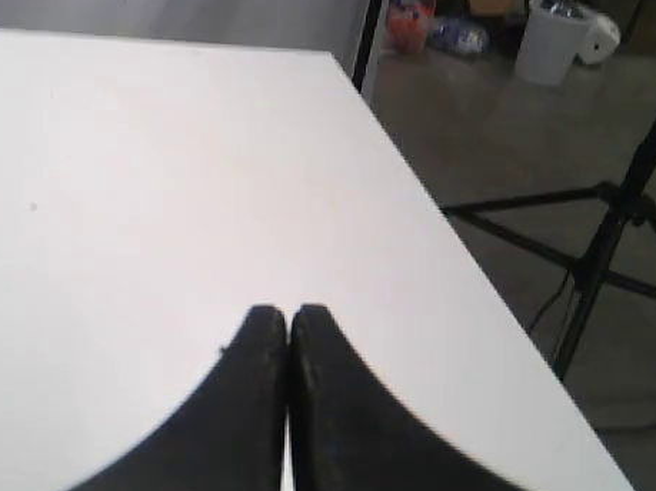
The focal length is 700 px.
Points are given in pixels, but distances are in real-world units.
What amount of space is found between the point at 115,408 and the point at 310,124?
34.6 centimetres

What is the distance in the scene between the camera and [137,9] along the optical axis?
1163 mm

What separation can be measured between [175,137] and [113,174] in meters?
0.076

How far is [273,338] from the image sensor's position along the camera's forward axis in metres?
0.103

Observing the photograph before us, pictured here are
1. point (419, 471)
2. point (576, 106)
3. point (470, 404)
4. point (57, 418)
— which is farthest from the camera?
point (576, 106)

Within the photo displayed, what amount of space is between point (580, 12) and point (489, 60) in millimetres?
383

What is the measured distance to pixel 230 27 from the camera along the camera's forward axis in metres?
1.243

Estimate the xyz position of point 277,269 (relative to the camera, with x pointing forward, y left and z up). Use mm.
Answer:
(437, 31, -15)

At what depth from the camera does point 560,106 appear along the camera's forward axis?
269.7cm

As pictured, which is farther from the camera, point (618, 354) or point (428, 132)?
point (428, 132)

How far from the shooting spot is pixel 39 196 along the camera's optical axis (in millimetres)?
441

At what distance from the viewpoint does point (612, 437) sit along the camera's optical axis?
1.341 meters

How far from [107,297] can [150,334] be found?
0.036m

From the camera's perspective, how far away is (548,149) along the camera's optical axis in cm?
235.3

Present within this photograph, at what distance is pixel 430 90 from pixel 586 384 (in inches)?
54.88

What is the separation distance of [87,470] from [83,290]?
113 mm

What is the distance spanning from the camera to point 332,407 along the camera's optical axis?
0.276ft

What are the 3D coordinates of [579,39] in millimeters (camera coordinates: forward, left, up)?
(2805, -980, 811)

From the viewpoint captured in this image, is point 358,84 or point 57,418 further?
point 358,84

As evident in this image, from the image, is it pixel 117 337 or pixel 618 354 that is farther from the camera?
pixel 618 354

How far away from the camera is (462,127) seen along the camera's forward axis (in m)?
2.345

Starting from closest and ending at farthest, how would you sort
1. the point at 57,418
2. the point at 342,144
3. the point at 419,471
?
the point at 419,471 → the point at 57,418 → the point at 342,144

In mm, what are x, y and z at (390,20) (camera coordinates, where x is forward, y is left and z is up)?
(2773, -250, 894)
